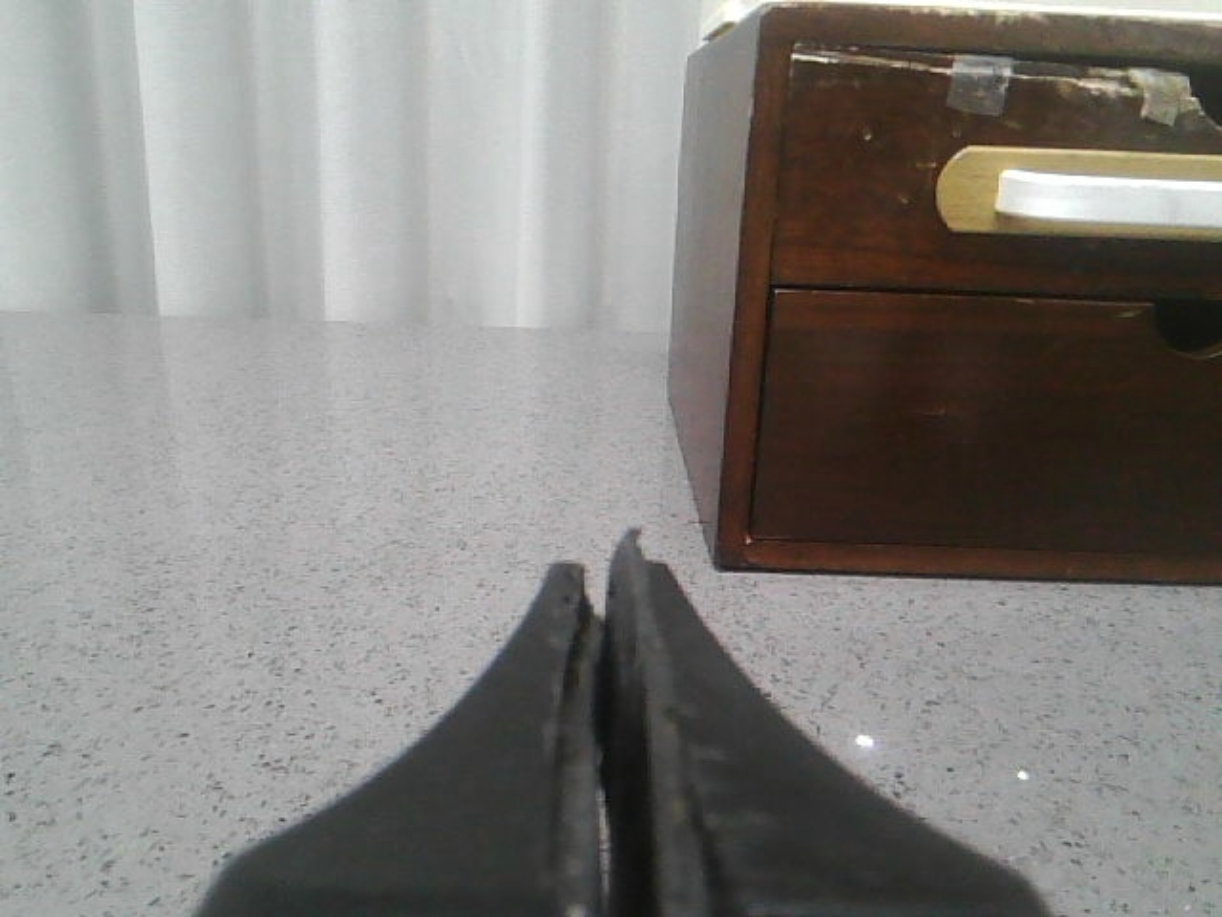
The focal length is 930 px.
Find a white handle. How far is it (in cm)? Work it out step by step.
Pixel: (1037, 195)
Endpoints: (1107, 225), (1110, 179)
Size in the image = √((1110 − 1107)² + (225 − 179)²) = 46 px
Physical size ≈ 1.4 cm
Distance from the camera = focal length × physical size ÷ size in the image = 930 × 1.4 ÷ 46 = 28.3 cm
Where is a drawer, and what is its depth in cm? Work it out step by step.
Pixel: (948, 421)
Endpoints: (985, 547), (993, 296)
Size in the image = √((993 − 985)² + (547 − 296)²) = 251 px
Physical size ≈ 10.0 cm
Distance from the camera = focal length × physical size ÷ size in the image = 930 × 10.0 ÷ 251 = 37.1 cm
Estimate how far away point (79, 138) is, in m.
0.741
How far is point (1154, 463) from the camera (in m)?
0.361
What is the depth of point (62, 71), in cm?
72.4
